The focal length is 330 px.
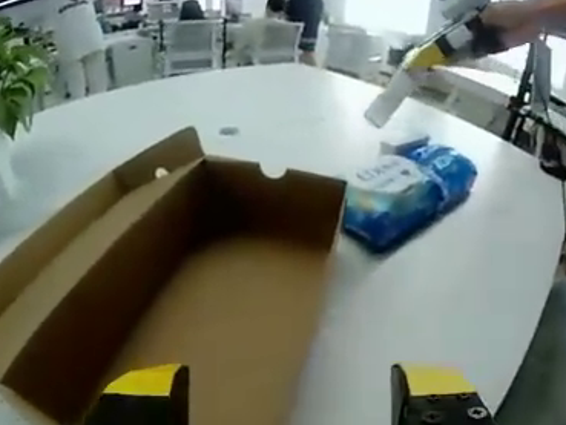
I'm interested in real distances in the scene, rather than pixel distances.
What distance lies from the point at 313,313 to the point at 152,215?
0.544 ft

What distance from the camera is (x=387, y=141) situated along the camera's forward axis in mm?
475

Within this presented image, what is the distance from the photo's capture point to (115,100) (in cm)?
81.5

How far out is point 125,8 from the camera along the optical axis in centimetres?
460.5

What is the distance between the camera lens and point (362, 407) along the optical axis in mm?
213

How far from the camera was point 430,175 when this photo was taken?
15.68 inches

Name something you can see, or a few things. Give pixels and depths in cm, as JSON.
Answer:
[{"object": "white counter", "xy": [451, 318], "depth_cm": 28.6}, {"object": "blue soft pack", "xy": [405, 187], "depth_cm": 35.5}]

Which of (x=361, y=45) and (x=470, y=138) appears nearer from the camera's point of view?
(x=470, y=138)

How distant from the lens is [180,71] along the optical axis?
2.756 metres

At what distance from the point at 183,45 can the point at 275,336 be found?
3024 millimetres

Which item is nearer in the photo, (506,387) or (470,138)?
(506,387)

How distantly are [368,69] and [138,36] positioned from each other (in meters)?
2.655

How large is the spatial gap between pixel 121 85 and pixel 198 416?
10.584 ft

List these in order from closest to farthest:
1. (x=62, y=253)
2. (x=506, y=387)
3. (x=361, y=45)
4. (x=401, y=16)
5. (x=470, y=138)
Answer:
(x=506, y=387) → (x=62, y=253) → (x=470, y=138) → (x=361, y=45) → (x=401, y=16)

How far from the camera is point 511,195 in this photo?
1.682ft

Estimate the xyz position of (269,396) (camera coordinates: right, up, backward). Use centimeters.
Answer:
(-1.0, -13.8, -21.6)

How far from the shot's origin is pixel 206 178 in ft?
1.104

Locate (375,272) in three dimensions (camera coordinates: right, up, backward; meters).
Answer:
(0.099, -0.063, -0.335)
